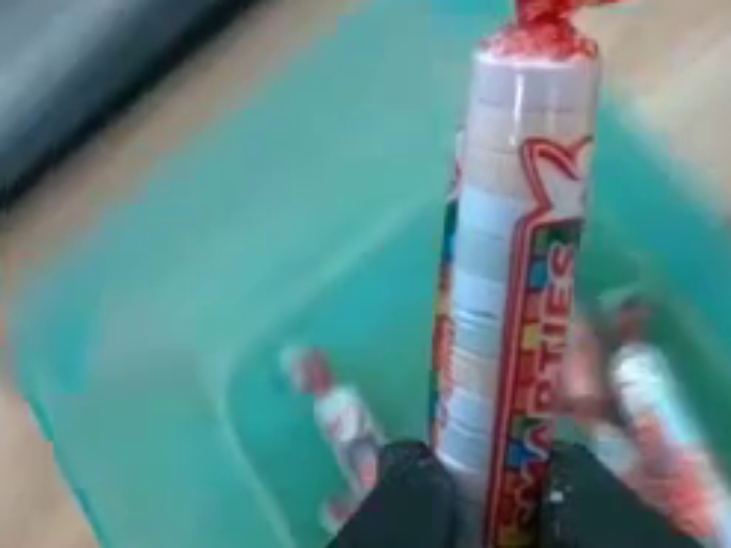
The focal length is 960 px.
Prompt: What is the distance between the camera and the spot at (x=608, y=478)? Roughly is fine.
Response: Somewhere near 0.10 m.

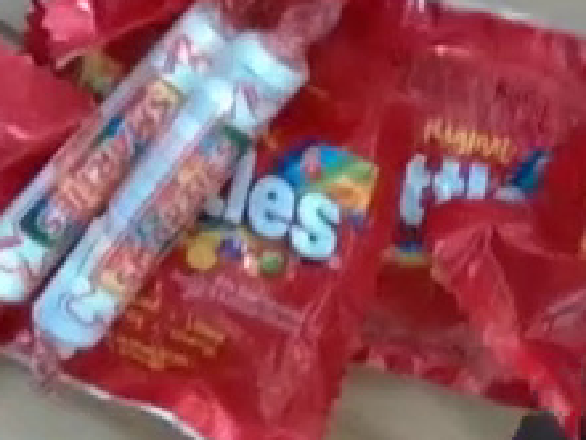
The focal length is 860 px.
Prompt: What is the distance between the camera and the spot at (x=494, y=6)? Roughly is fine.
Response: Somewhere near 0.17 m.

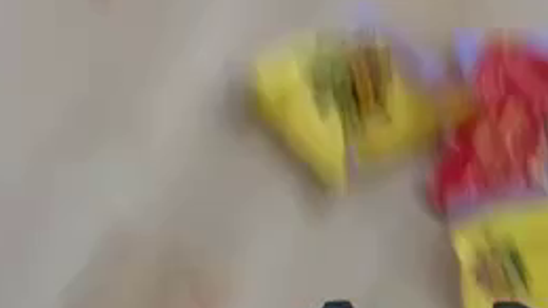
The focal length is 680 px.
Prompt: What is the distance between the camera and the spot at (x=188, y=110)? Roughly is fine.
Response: Somewhere near 0.25 m.

